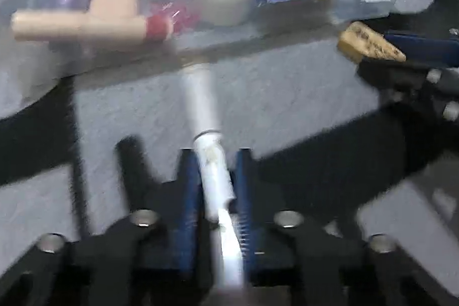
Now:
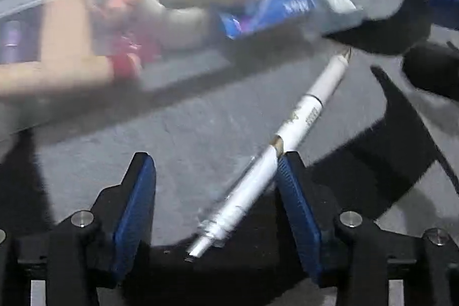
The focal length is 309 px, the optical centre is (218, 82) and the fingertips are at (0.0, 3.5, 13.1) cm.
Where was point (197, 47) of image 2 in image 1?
[232, 24]
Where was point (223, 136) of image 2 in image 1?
[246, 96]
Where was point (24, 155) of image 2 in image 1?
[63, 97]
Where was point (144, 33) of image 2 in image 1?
[184, 4]
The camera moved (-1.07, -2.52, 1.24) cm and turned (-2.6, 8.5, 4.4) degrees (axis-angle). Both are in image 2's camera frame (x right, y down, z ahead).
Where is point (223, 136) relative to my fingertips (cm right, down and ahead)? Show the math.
Same point in image 1: (246, 96)
Lens distortion: small
Without the rotation = (246, 96) rotated by (2.6, -8.5, -4.4) degrees = (201, 82)
Shift in y = 82 − 136 = -54 px
Pixels from centre = 82 − 82 = 0 px
Depth = (focal length × move down − pixels from centre × move ahead) ÷ shift = (309 × (-2.52) − 0 × 1.24) ÷ (-54) = (-778.68 − 0) ÷ (-54) = -778.68 ÷ (-54) = 14.4 cm
Right of the camera = (x − centre x) × depth ÷ focal length = (223 − 218) × 14.4 ÷ 309 = 0.2 cm
Down from the camera = (y − centre y) × depth ÷ focal length = (136 − 82) × 14.4 ÷ 309 = 2.5 cm
From the fingertips = (right, down, depth) − fingertips = (0.2, 2.5, 14.4) − (0.0, 3.5, 13.1) = (0.2, -1.0, 1.3) cm
Between the fingers? no
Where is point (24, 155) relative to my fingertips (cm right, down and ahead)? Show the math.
Same point in image 1: (63, 97)
Lens distortion: too large to triangulate
Estimated depth ≈ 11.9 cm
Right of the camera ≈ -8.9 cm
Down from the camera ≈ 3.4 cm
From the fingertips = (right, down, depth) − fingertips = (-8.9, 3.4, 11.9) − (0.0, 3.5, 13.1) = (-8.9, -0.1, -1.2) cm
Between the fingers? no
